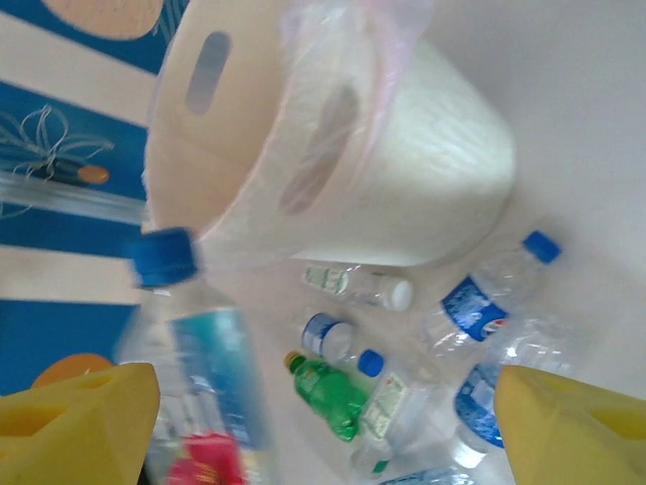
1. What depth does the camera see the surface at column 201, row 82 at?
16.6 in
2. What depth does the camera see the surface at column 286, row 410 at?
25.2 in
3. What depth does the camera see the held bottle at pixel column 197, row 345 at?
6.7 in
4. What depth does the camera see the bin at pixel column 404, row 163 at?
11.4 in
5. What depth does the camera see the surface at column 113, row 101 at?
27.2 in
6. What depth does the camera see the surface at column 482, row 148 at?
14.1 in
